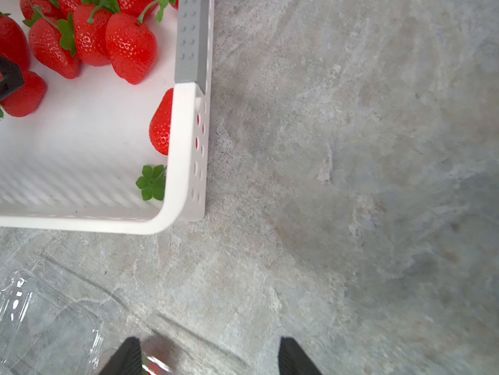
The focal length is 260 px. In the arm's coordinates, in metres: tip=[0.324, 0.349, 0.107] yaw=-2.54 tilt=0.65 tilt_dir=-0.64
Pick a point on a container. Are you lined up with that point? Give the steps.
Container: at (48, 345)
Spot straight below the gripper: (246, 301)
Error right in the image ≈ -0.170 m
Error up in the image ≈ -0.044 m
Image right, in the arm's axes = (cos(yaw), sin(yaw)) = (cos(-2.54), sin(-2.54)) = (-0.824, -0.566)
Image up, in the arm's axes = (-sin(yaw), cos(yaw)) = (0.566, -0.824)
Move = error right × image right + error up × image up = -0.170 × (-0.824, -0.566) + (-0.044) × (0.566, -0.824) = (0.115, 0.132) m
New position = tip + move = (0.324, 0.349) + (0.115, 0.132) = (0.439, 0.481) m
Length of the move = √(0.115² + 0.132²) = 0.175 m
Lined up (within 0.02 m)? 0.175 ≥ 0.02, so no
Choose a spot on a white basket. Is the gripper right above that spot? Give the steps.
White basket: at (48, 170)
Spot straight below the gripper: (246, 301)
Error right in the image ≈ -0.180 m
Error up in the image ≈ 0.100 m
Image right, in the arm's axes = (cos(yaw), sin(yaw)) = (cos(-2.54), sin(-2.54)) = (-0.824, -0.566)
Image up, in the arm's axes = (-sin(yaw), cos(yaw)) = (0.566, -0.824)
Move = error right × image right + error up × image up = -0.180 × (-0.824, -0.566) + 0.100 × (0.566, -0.824) = (0.205, 0.019) m
New position = tip + move = (0.324, 0.349) + (0.205, 0.019) = (0.529, 0.368) m
Length of the move = √(0.205² + 0.019²) = 0.206 m
Lined up (within 0.02 m)? 0.206 ≥ 0.02, so no
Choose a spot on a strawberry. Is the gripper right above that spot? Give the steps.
Strawberry: at (20, 104)
Spot straight below the gripper: (246, 301)
Error right in the image ≈ -0.195 m
Error up in the image ≈ 0.149 m
Image right, in the arm's axes = (cos(yaw), sin(yaw)) = (cos(-2.54), sin(-2.54)) = (-0.824, -0.566)
Image up, in the arm's axes = (-sin(yaw), cos(yaw)) = (0.566, -0.824)
Move = error right × image right + error up × image up = -0.195 × (-0.824, -0.566) + 0.149 × (0.566, -0.824) = (0.245, -0.012) m
New position = tip + move = (0.324, 0.349) + (0.245, -0.012) = (0.569, 0.337) m
Length of the move = √(0.245² + (-0.012)²) = 0.245 m
Lined up (within 0.02 m)? 0.245 ≥ 0.02, so no
